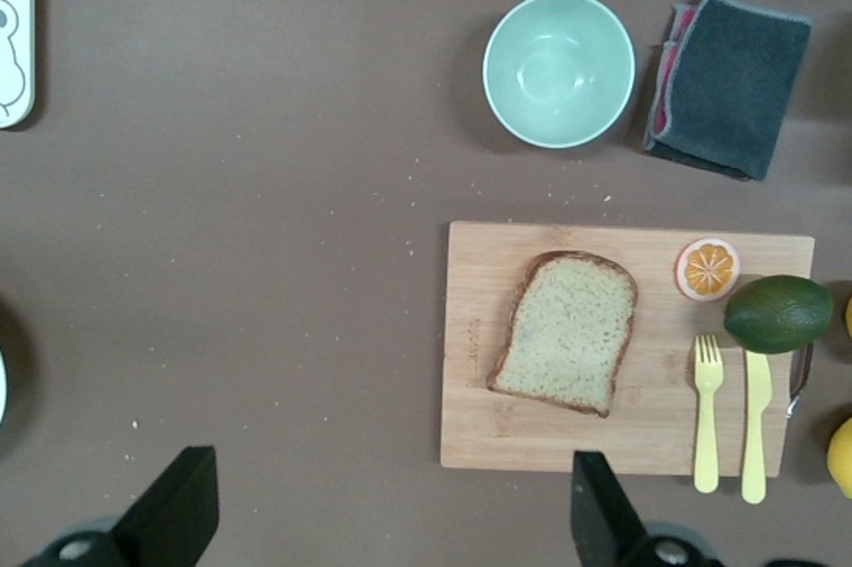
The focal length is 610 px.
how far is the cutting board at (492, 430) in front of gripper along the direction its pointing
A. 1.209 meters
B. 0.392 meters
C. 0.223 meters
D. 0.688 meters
B
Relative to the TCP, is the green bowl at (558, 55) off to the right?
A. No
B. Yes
B
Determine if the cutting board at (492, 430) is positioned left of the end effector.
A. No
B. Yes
A
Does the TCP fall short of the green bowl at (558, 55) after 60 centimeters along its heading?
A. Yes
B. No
B
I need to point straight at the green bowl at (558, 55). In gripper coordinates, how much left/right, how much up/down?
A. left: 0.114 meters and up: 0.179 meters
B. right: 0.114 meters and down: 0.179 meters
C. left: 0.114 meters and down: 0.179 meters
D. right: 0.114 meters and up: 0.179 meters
D
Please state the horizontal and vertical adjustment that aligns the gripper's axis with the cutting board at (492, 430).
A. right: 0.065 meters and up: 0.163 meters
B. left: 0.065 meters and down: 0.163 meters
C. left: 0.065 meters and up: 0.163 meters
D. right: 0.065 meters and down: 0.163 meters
D
